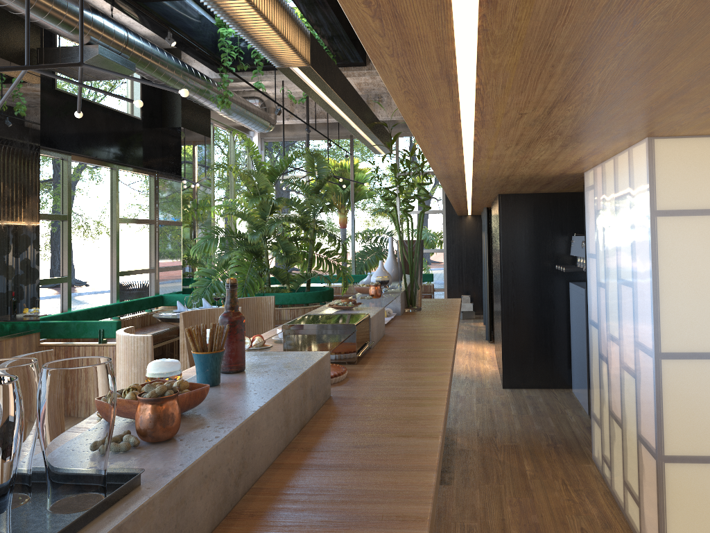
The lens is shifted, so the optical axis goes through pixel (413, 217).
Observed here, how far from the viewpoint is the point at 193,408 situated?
142cm

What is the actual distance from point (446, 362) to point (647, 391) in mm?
1048

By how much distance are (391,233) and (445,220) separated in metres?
1.17

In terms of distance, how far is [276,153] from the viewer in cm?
1323

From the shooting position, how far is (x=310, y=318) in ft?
9.29

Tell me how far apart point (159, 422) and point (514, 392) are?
5472 millimetres

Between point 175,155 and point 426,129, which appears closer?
point 426,129

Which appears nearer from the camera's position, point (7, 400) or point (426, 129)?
point (7, 400)

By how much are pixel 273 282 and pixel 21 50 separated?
7.49 metres

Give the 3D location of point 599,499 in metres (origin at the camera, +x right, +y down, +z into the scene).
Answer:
(1.11, 1.69, 3.68)

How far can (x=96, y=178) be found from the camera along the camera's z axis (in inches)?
301

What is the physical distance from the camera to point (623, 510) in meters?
3.47

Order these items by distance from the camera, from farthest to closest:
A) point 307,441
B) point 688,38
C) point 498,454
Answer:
point 498,454
point 307,441
point 688,38

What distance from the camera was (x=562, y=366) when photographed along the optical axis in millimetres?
6346

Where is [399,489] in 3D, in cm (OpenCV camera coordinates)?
(-3, 58, 131)

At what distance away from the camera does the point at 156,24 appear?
694cm

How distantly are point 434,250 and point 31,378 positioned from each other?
1193 centimetres

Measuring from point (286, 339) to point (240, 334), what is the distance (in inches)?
23.6

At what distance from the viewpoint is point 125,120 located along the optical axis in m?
8.07

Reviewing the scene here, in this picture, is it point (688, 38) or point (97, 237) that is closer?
point (688, 38)

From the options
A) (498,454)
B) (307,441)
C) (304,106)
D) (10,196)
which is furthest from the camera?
(304,106)

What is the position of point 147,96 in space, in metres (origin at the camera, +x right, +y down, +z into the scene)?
(-3.74, -1.69, 8.63)

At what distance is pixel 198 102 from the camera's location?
846 cm
